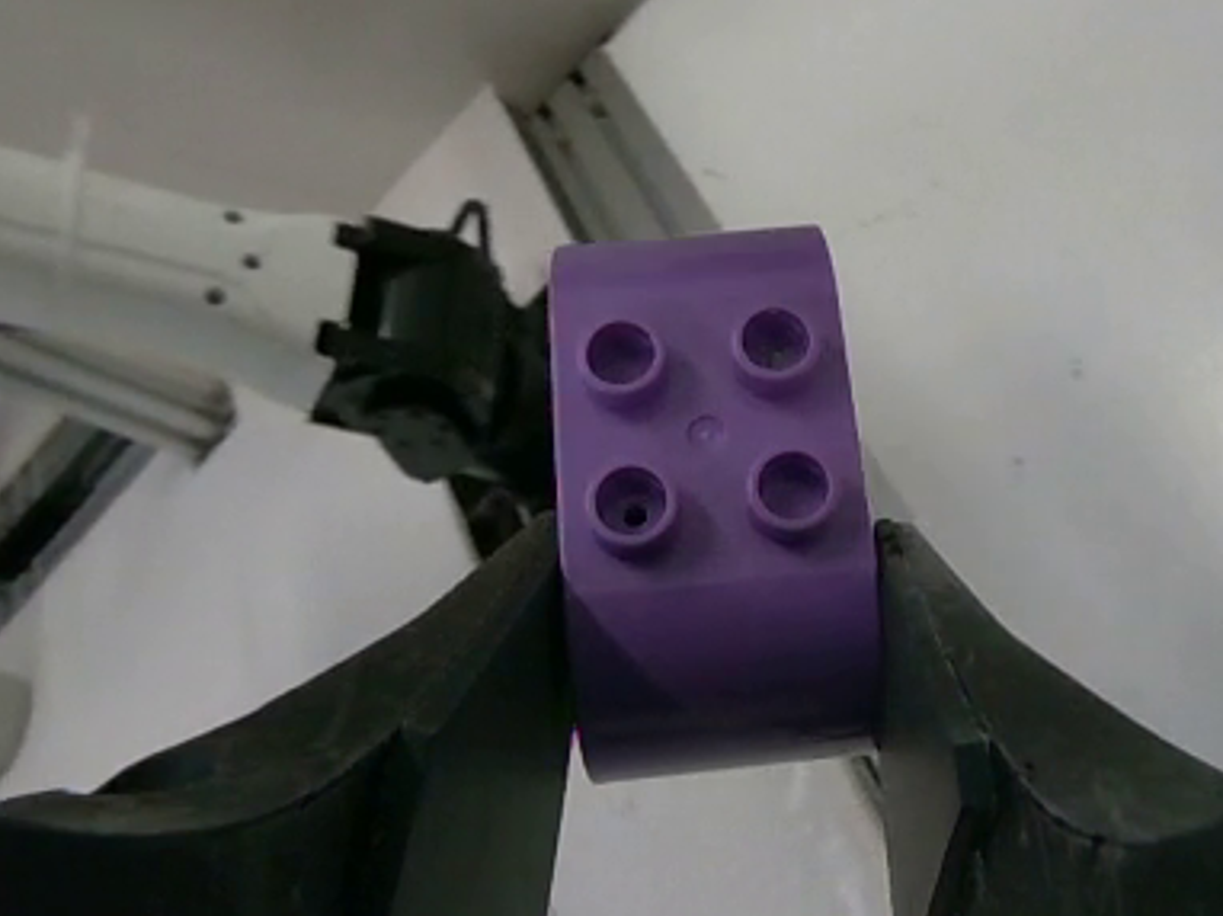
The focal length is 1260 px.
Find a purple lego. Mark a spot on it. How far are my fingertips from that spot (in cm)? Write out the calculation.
Where the fingertips would meet: pixel (727, 546), depth ~ 14.9 cm
Purple lego: pixel (718, 546), depth ~ 12.7 cm
Ahead = object depth - fingertip depth = 12.7 - 14.9 = -2.2 cm
Right of the fingertips ~ 0.0 cm
Down from the fingertips ~ -0.3 cm
Distance = sqrt(ahead**2 + right**2 + down**2) = sqrt((-2.2)**2 + 0.0**2 + (-0.3)**2) = 2.2 cm
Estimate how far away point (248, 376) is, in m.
0.485
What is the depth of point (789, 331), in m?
0.142
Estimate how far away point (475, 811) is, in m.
0.091
